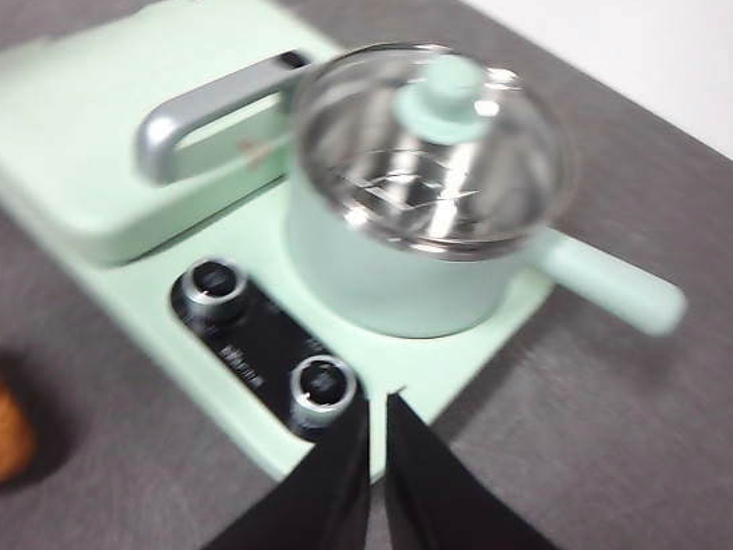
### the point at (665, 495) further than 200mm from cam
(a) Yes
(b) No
(a) Yes

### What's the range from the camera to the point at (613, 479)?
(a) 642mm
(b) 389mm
(b) 389mm

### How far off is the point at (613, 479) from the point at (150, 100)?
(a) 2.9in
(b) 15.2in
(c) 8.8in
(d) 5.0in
(b) 15.2in

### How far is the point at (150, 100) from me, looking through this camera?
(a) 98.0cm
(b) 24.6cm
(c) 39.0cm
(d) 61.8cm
(c) 39.0cm

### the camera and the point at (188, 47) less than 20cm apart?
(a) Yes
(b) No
(b) No

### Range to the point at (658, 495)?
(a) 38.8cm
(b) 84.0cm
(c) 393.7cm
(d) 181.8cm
(a) 38.8cm

